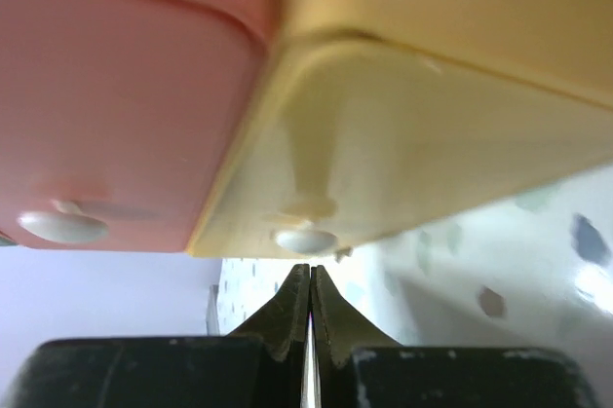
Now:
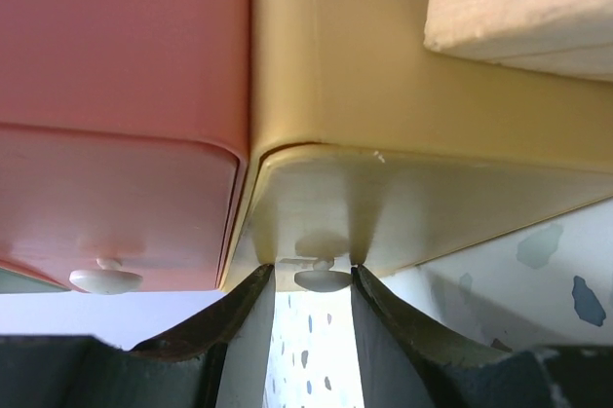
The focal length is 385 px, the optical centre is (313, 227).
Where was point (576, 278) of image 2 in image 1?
[578, 218]
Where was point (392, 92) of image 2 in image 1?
out of view
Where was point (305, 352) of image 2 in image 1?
hidden
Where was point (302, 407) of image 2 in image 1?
hidden
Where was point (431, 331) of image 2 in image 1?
on the gripper
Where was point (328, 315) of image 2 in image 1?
hidden
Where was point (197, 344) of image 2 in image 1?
on the gripper
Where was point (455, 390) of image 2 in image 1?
on the gripper
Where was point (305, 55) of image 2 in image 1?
out of view
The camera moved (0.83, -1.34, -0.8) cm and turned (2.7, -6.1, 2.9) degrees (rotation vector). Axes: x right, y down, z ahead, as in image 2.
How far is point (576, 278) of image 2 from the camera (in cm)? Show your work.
In image 1: (578, 218)
Lens distortion: small
With the camera's turn undone = (578, 218) rotated by (-2.7, 6.1, -2.9) degrees = (643, 221)
Parallax in x = 643 - 576 = 67 px
Pixels from centre = 643 - 313 = 330 px
Depth = (focal length * move right - pixels from centre * move ahead) / parallax = (385 * 0.83 - 330 * (-0.8)) / 67 = (319.55 - (-264)) / 67 = 583.55 / 67 = 8.7 cm
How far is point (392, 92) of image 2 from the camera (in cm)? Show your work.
In image 1: out of view, so can't triangulate
Depth ≈ 5.8 cm
